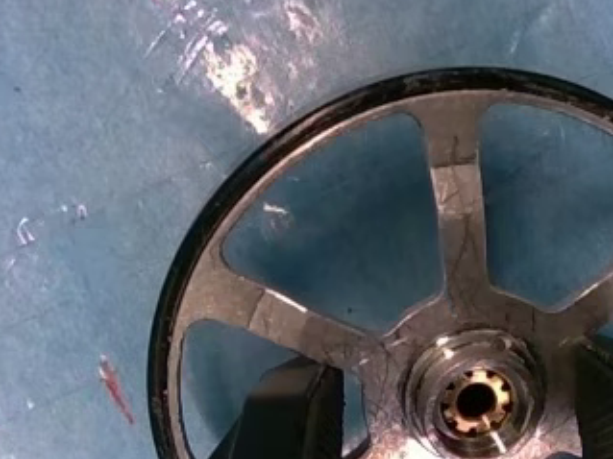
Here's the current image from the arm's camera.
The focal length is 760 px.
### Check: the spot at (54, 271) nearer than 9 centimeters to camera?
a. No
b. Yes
a

